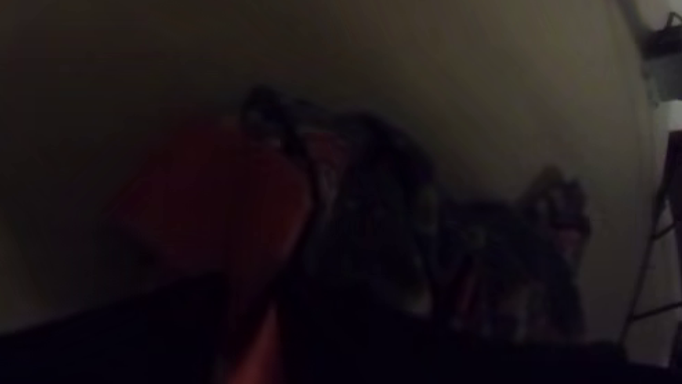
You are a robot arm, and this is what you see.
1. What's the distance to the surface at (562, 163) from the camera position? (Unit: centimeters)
30.5 centimeters from the camera.
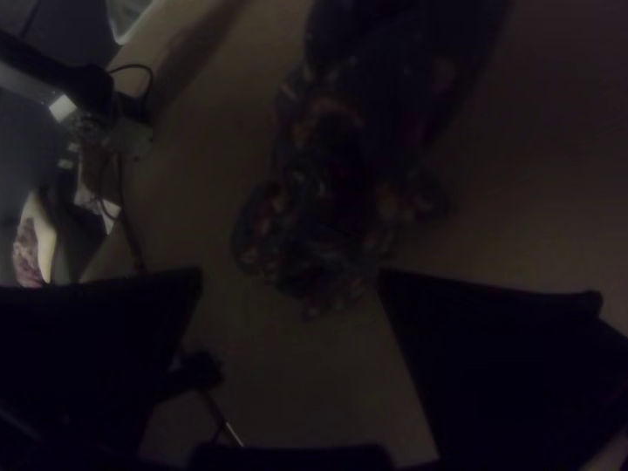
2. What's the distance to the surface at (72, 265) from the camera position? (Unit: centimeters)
129.9 centimeters from the camera.
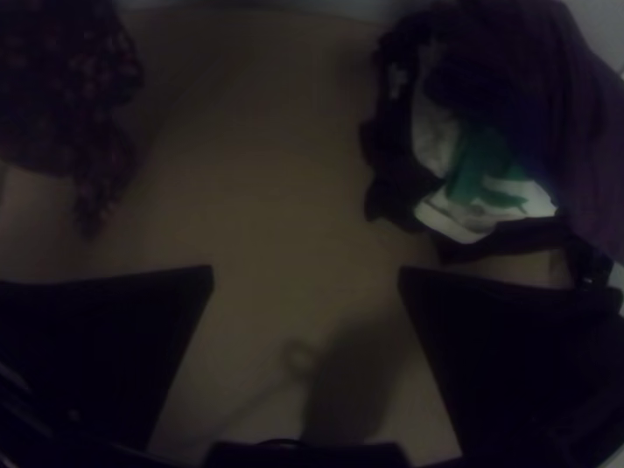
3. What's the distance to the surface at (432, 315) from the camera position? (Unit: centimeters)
8.2 centimeters from the camera.
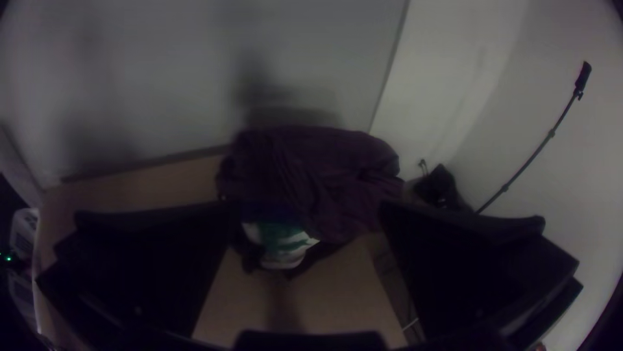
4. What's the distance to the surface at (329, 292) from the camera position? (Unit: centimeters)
41.5 centimeters from the camera.
